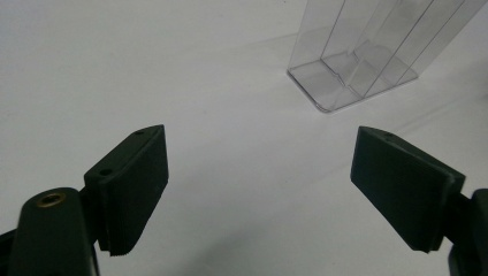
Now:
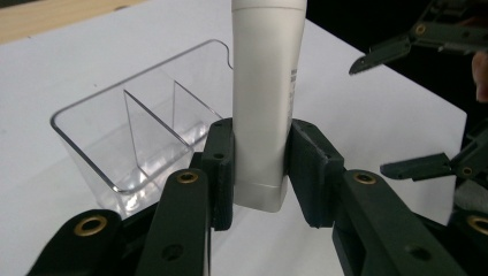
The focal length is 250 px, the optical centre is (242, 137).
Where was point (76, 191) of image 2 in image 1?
[271, 62]
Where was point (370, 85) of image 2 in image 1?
out of view
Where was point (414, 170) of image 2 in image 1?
moved
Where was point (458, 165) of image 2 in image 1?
moved
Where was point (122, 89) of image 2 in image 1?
out of view
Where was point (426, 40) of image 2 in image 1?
moved
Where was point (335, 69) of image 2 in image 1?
out of view
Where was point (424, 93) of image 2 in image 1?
out of view
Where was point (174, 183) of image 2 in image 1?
on the gripper
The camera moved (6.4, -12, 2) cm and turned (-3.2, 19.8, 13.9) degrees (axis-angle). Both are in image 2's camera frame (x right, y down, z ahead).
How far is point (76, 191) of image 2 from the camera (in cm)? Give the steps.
Match in image 1: (271, 62)
Lens distortion: small
Without the rotation = (271, 62) rotated by (3.2, -19.8, -13.9) degrees = (162, 50)
Parallax in y = 50 - 191 = -141 px
Pixels from centre = 50 - 137 = -87 px
Depth = (focal length * move down - pixels from centre * move ahead) / parallax = (250 * (-12) - (-87) * 2) / (-141) = (-3000 - (-174)) / (-141) = -2826 / (-141) = 20.0 cm
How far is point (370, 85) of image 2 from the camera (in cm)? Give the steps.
Match in image 1: out of view, so can't triangulate
Depth by eye ≈ 40.5 cm
